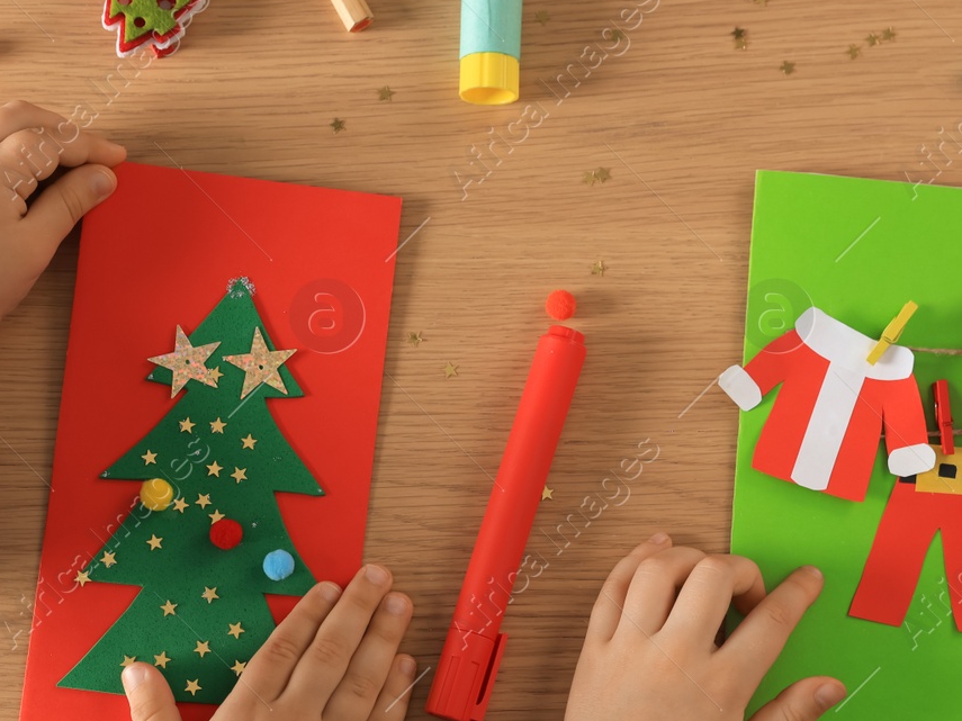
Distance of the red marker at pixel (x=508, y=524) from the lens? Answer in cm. 50.3
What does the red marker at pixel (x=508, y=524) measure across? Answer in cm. 1.6
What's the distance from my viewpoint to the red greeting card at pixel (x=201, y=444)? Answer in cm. 50.9
